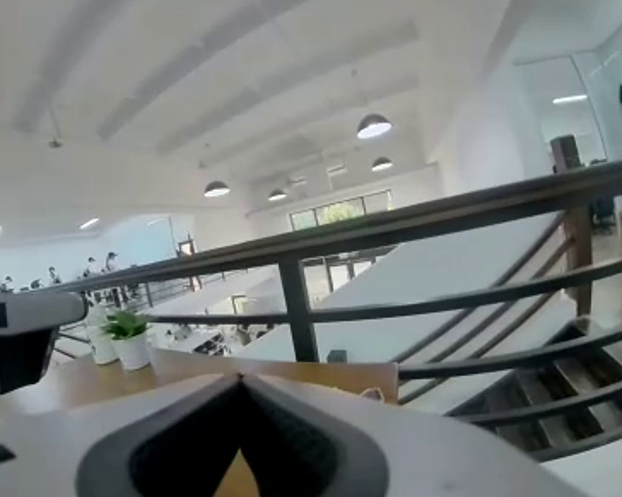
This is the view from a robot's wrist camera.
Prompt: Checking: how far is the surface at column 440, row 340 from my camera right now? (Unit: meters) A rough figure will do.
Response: 2.1

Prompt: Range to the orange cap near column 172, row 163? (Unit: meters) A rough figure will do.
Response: not in this picture

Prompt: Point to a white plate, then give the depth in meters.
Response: no white plate in view

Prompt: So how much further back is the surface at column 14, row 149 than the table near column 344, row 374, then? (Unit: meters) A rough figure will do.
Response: 2.0

